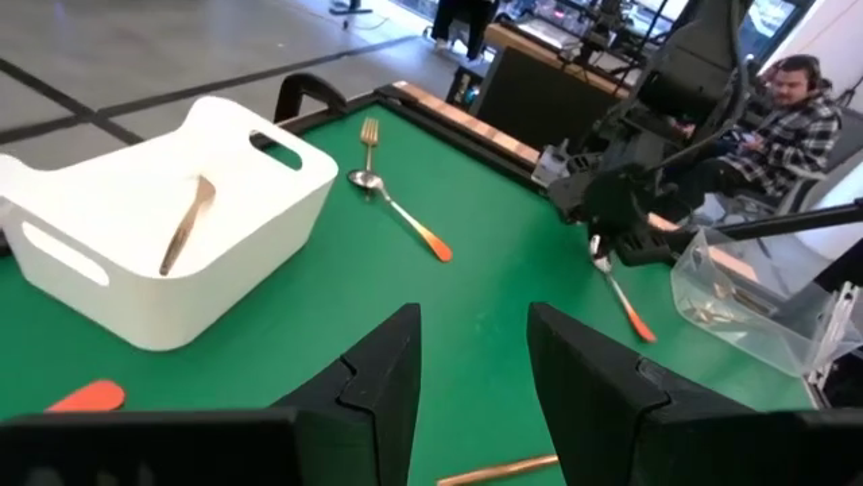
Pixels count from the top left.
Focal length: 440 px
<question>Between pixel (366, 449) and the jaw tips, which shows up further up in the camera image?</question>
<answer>the jaw tips</answer>
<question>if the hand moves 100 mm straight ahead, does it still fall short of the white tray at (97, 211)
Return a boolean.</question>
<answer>true</answer>
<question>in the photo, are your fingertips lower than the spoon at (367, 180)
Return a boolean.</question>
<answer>true</answer>
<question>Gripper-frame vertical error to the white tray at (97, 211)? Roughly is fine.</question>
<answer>0.03 m down</answer>
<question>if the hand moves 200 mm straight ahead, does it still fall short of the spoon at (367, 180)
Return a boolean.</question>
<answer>true</answer>
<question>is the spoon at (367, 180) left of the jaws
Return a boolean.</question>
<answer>true</answer>
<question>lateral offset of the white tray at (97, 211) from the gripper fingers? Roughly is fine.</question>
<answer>0.26 m left</answer>
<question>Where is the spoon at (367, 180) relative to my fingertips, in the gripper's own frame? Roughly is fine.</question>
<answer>0.09 m left, then 0.05 m down, then 0.42 m forward</answer>
